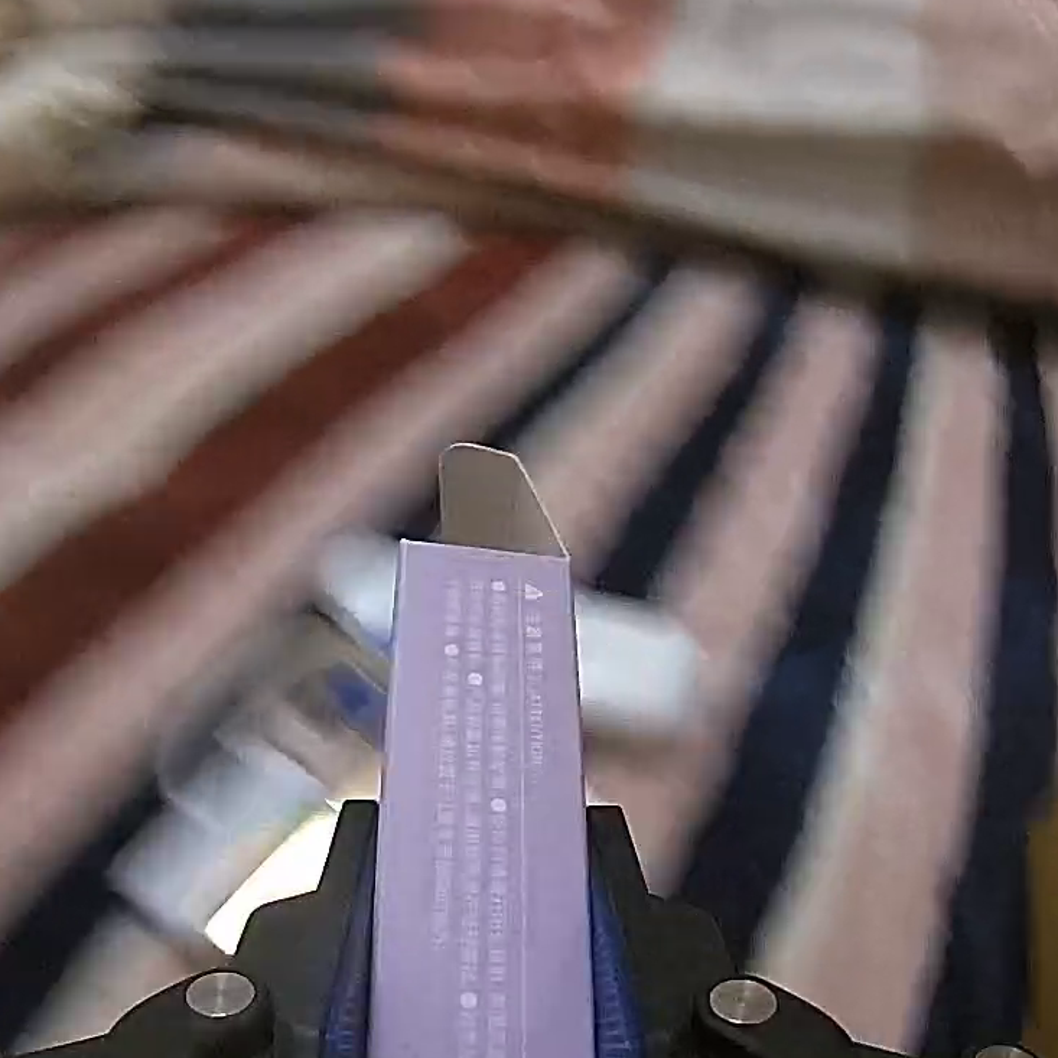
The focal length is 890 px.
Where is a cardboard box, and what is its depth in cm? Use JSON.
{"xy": [479, 1057], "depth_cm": 8.4}
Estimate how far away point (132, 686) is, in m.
0.249
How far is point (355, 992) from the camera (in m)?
0.086
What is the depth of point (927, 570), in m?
0.285
